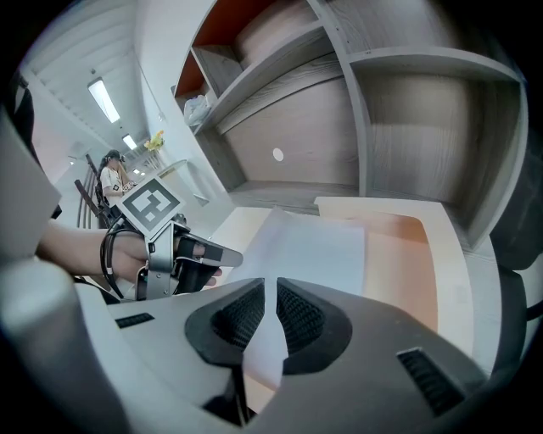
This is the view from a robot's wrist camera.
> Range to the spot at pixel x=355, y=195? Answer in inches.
About 11.6 inches.
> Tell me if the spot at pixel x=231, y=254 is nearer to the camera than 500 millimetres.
Yes.
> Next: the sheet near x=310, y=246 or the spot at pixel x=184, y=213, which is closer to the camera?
It's the sheet near x=310, y=246.
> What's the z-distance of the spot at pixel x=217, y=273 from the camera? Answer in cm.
Roughly 19.9 centimetres.
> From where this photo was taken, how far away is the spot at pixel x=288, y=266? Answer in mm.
Looks like 223 millimetres.
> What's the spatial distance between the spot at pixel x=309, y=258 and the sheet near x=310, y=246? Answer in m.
Around 0.028 metres, point to point.
